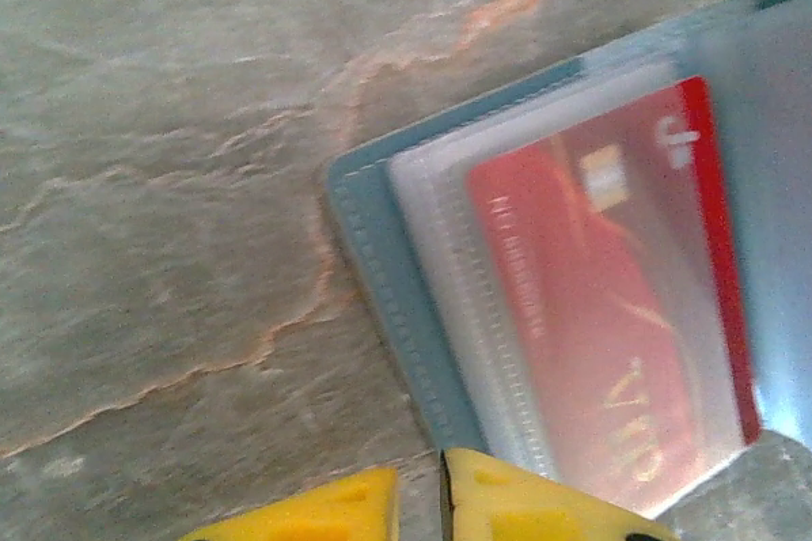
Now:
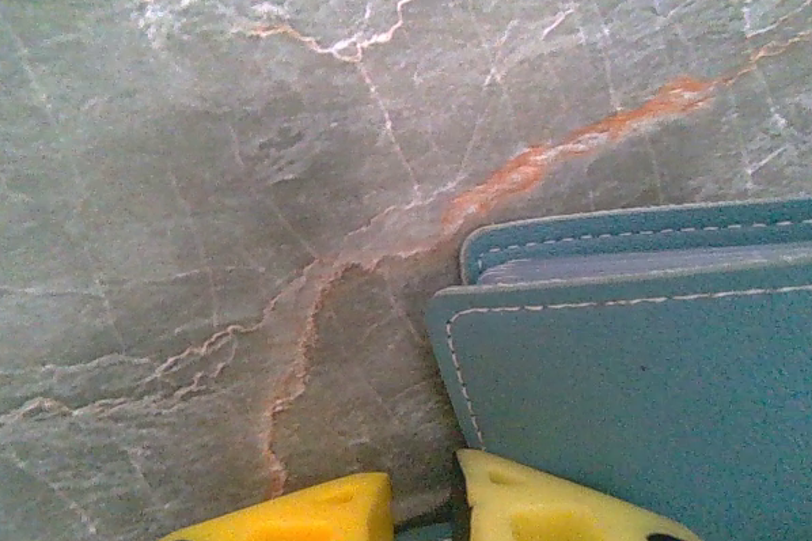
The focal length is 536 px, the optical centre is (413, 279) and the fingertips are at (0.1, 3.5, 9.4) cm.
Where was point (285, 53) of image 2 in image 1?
out of view
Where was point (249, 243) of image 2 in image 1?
[302, 35]
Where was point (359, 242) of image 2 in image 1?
[392, 43]
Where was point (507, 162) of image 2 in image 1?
out of view
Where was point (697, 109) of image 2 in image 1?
out of view
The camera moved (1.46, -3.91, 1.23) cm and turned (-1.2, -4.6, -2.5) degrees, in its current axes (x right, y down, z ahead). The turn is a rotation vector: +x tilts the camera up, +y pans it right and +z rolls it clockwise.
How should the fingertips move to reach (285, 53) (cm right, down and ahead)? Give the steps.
Same point in image 1: out of view, so can't triangulate
Depth by eye: about 7.5 cm
Right of the camera = (x - centre x) * depth / focal length = (285 - 413) * 7.5 / 536 = -1.8 cm
Down from the camera = (y - centre y) * depth / focal length = (53 - 279) * 7.5 / 536 = -3.2 cm
From the fingertips = (right, down, depth) - fingertips = (-1.8, -3.2, 7.5) - (0.1, 3.5, 9.4) = (-1.9, -6.7, -1.9) cm
If I closed now, would that point be between the fingertips? no
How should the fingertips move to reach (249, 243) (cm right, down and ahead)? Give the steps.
Same point in image 1: (302, 35)
Lens distortion: small
With the camera's turn undone = (302, 35) rotated by (1.2, 4.6, 2.5) degrees = (356, 21)
Shift in y = 21 - 243 = -222 px
Pixels from centre = 21 - 279 = -258 px
Depth = (focal length * move down - pixels from centre * move ahead) / shift = (536 * (-3.91) - (-258) * 1.23) / (-222) = (-2095.76 - (-317.34)) / (-222) = -1778.42 / (-222) = 8.0 cm
Right of the camera = (x - centre x) * depth / focal length = (249 - 413) * 8.0 / 536 = -2.4 cm
Down from the camera = (y - centre y) * depth / focal length = (243 - 279) * 8.0 / 536 = -0.5 cm
From the fingertips = (right, down, depth) - fingertips = (-2.4, -0.5, 8.0) - (0.1, 3.5, 9.4) = (-2.5, -4.0, -1.4) cm
If I closed now, would that point be between the fingertips? no
